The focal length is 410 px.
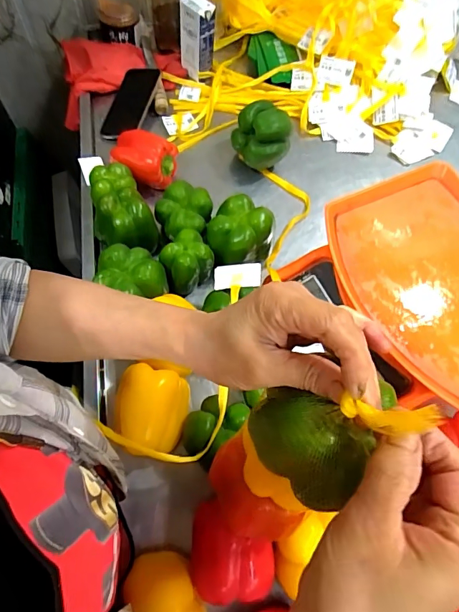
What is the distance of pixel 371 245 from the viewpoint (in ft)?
1.699

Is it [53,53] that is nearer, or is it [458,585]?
[458,585]

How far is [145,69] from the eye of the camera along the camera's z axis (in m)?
0.723

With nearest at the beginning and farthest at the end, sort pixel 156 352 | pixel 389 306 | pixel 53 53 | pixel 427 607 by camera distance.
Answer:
pixel 427 607 → pixel 156 352 → pixel 389 306 → pixel 53 53

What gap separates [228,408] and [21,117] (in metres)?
0.923

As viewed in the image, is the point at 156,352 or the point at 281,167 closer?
the point at 156,352

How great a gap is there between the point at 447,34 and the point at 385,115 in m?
0.171

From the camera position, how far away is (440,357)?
47.8 centimetres

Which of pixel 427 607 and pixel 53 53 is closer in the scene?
pixel 427 607

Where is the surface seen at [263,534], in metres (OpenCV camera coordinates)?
(0.029, 0.211, 0.395)

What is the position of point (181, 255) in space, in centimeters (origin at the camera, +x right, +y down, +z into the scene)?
(-6.7, -6.9, 53.6)

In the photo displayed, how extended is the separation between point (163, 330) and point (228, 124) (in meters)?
0.564

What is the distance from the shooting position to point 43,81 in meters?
0.905

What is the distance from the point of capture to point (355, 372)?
220 millimetres

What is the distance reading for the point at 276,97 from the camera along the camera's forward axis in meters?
0.747

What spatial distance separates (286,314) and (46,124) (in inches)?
40.23

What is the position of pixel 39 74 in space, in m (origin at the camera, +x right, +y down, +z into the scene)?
(-0.452, -0.546, 0.891)

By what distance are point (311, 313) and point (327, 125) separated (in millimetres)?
614

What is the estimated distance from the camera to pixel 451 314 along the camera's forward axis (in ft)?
1.617

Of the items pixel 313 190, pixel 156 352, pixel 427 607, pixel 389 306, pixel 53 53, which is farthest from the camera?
pixel 53 53

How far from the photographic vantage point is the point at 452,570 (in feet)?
0.633

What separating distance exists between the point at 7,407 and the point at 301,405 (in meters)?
0.167

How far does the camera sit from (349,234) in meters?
0.521
